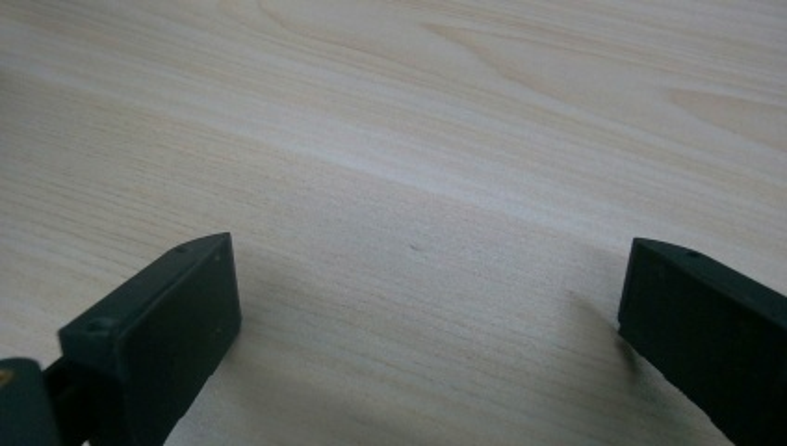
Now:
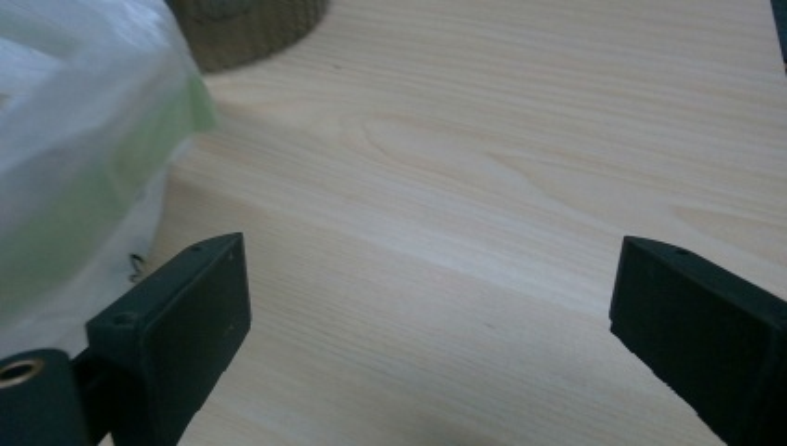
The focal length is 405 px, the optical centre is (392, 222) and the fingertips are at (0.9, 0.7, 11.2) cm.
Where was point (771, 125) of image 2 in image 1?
out of view
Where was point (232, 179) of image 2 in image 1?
[52, 57]
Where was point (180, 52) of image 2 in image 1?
out of view
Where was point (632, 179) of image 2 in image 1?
[613, 56]
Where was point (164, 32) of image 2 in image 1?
out of view
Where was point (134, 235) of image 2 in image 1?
out of view
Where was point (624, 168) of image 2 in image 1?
[603, 42]
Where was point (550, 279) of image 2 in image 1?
[502, 183]
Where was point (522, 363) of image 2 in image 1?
[460, 298]
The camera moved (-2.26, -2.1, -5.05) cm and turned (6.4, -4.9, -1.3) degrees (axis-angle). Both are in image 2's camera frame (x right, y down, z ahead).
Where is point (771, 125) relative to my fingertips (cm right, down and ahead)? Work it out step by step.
Match in image 1: out of view, so can't triangulate
Depth by eye ≈ 21.0 cm
Right of the camera ≈ 19.8 cm
Down from the camera ≈ -5.1 cm
Offset = (right, down, depth) − fingertips = (19.8, -5.1, 21.0) − (0.9, 0.7, 11.2) = (18.9, -5.8, 9.8) cm
Is that point where the fingertips would close? no
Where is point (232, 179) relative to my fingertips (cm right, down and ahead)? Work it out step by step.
Match in image 1: (52, 57)
Lens distortion: small
Corrected for the turn = (52, 57) rotated by (-6.4, 4.9, 1.3) degrees = (121, 110)
Parallax in x = 121 − 232 = -111 px
Pixels from centre = 121 − 392 = -271 px
Depth = (focal length × move right − pixels from centre × move ahead) ÷ parallax = (405 × (-2.26) − (-271) × (-5.05)) ÷ (-111) = (-915.3 − 1368.55) ÷ (-111) = -2283.85 ÷ (-111) = 20.6 cm
Right of the camera = (x − centre x) × depth ÷ focal length = (232 − 392) × 20.6 ÷ 405 = -8.1 cm
Down from the camera = (y − centre y) × depth ÷ focal length = (179 − 222) × 20.6 ÷ 405 = -2.2 cm
Offset = (right, down, depth) − fingertips = (-8.1, -2.2, 20.6) − (0.9, 0.7, 11.2) = (-9.0, -2.9, 9.4) cm
Is that point where the fingertips would close? no
